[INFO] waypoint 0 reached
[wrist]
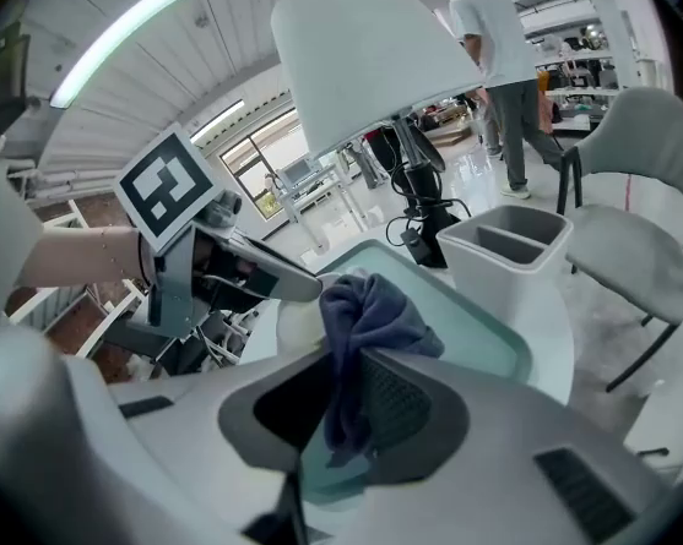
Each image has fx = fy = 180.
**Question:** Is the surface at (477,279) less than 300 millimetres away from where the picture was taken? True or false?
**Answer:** True

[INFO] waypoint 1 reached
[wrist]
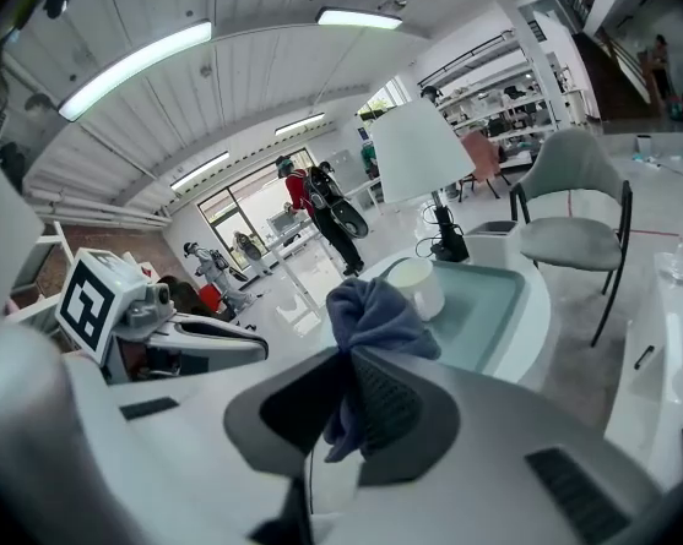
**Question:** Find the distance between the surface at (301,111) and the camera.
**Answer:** 2798 millimetres

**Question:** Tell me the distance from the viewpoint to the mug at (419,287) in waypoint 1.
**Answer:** 279 millimetres

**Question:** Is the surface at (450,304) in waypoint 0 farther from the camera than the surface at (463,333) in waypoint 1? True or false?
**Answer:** False

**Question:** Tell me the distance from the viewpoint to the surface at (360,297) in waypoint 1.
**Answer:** 129 millimetres

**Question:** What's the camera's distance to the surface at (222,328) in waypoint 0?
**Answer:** 1266 millimetres

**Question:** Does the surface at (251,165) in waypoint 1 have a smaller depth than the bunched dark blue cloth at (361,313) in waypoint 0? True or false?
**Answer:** False

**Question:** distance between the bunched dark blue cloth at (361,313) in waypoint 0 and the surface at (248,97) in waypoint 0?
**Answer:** 4288 millimetres

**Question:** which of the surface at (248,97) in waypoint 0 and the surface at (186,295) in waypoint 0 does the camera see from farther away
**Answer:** The surface at (248,97) in waypoint 0

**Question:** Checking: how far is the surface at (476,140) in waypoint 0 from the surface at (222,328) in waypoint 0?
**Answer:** 4284 millimetres

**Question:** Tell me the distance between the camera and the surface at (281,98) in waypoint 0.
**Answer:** 2977 millimetres

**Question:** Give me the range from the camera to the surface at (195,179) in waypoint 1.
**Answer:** 3111 millimetres

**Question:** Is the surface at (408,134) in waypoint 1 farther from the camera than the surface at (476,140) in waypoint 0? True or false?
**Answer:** False

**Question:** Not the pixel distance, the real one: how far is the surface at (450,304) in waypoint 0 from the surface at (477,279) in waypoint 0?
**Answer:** 65 millimetres

